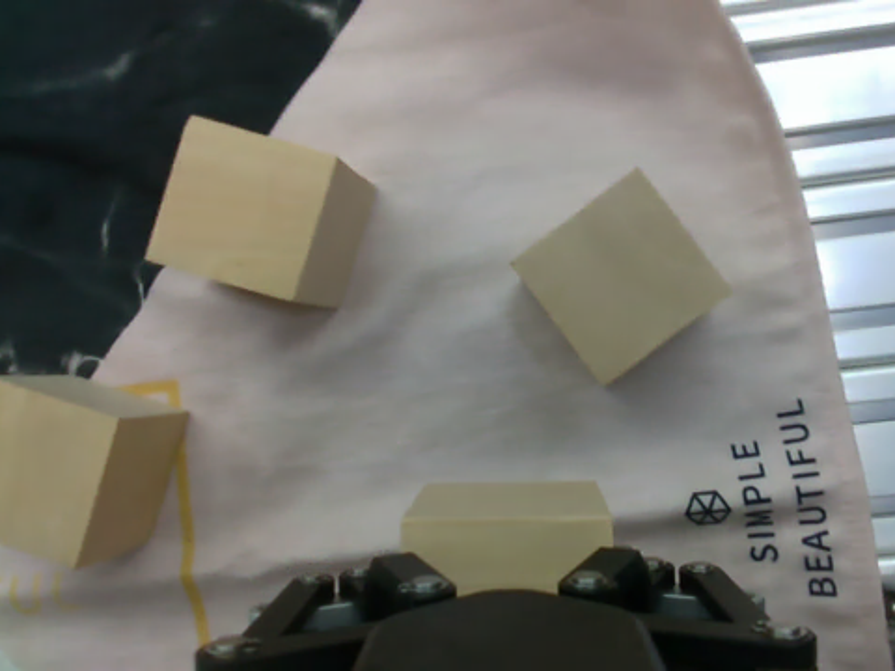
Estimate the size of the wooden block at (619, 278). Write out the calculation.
Real span ~ 5.8 cm
Edge pixels: (558, 324), (685, 230)
Span in the image = sqrt((685 - 558)**2 + (324 - 230)**2) = 158 px
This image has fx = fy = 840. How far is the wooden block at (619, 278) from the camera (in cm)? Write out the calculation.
Depth = focal length * real span / span in the image = 840 * 5.8 / 158 = 30.8 cm
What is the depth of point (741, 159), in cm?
35.9
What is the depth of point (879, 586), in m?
0.34
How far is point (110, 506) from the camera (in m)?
0.34
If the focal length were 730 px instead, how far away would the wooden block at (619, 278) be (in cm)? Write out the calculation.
Depth = focal length * real span / span in the image = 730 * 5.8 / 158 = 26.8 cm
